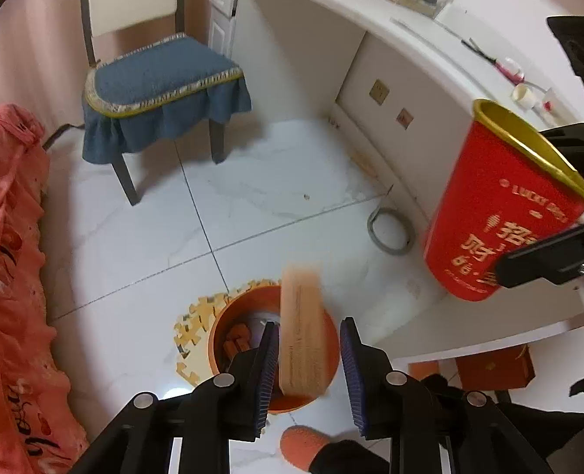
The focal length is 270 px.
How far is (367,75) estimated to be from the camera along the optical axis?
0.950 m

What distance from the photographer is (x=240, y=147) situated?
3.421 feet

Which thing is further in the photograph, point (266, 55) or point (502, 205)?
point (266, 55)

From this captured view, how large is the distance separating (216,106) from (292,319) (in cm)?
75.3

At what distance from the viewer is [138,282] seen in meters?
0.712

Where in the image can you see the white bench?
(396, 28)

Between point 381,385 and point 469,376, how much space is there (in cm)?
101.2

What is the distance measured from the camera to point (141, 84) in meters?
0.543

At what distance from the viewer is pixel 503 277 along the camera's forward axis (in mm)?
76

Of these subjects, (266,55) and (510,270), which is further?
(266,55)

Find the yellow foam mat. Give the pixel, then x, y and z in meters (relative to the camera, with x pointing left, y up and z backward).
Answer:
(192,329), at (0.267, -0.239, -0.646)

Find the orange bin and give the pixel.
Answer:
[217, 348]

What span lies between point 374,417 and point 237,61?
3.316ft

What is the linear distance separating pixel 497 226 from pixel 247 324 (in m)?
0.635

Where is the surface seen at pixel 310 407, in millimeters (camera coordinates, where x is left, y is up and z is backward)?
(-49, -476, -642)

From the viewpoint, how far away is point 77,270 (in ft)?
2.212

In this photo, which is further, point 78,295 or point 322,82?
point 322,82

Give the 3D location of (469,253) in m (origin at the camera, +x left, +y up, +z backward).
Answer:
(-0.070, -0.005, -0.089)

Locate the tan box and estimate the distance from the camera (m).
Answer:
(302,360), 0.105 m

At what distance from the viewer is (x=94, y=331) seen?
0.607m

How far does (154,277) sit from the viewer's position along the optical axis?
0.730m
